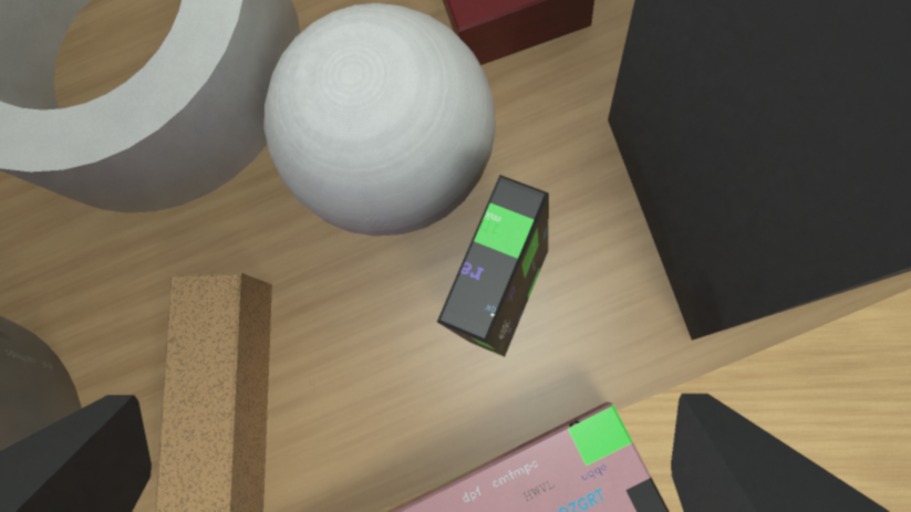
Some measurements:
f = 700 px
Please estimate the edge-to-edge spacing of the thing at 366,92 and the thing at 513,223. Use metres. 0.013 meters
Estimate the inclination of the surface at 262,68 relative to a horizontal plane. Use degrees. 90°
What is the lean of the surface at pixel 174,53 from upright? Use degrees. 90°
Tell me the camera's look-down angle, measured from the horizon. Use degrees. 77°
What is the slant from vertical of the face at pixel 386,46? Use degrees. 67°
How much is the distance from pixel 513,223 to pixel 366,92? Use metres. 0.051 meters
